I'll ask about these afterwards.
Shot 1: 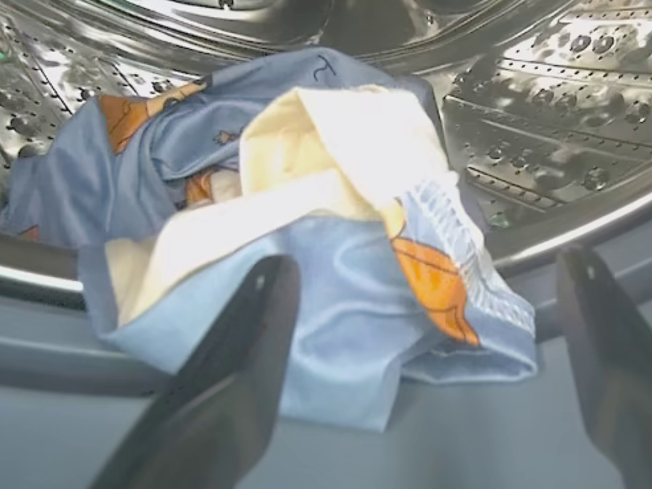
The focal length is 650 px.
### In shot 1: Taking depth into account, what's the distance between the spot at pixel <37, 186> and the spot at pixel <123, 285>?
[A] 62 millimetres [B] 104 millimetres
B

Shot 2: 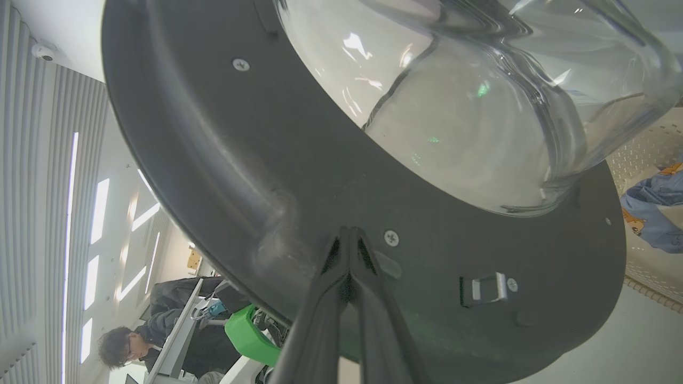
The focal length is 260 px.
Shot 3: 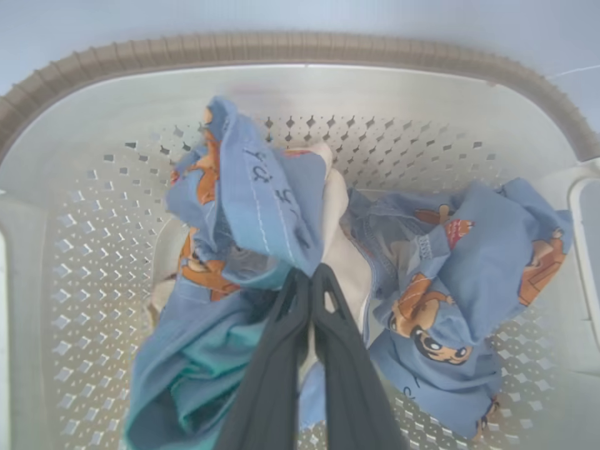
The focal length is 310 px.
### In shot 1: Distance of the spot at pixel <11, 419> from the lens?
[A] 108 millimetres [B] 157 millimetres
B

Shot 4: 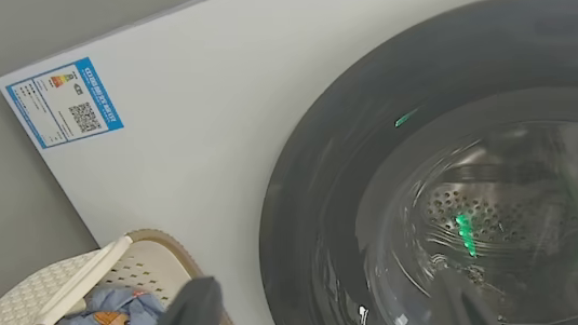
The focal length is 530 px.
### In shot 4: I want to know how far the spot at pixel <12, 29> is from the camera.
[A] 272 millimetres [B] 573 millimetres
B

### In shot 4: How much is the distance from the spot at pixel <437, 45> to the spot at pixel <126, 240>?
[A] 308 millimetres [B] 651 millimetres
A

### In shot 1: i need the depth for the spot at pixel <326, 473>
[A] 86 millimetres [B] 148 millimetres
B

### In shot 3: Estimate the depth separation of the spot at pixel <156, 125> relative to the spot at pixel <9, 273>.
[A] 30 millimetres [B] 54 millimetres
A

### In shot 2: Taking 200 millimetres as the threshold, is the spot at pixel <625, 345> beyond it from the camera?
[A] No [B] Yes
B

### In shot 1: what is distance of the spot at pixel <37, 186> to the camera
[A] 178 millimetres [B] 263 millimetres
B

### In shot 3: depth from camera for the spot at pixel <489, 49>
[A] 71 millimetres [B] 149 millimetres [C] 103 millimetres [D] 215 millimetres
B

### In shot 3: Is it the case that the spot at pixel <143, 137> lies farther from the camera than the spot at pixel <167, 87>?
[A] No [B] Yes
B

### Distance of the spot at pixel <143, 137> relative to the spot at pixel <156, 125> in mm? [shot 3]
10 millimetres

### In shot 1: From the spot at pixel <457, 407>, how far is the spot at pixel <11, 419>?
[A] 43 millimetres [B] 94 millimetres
B

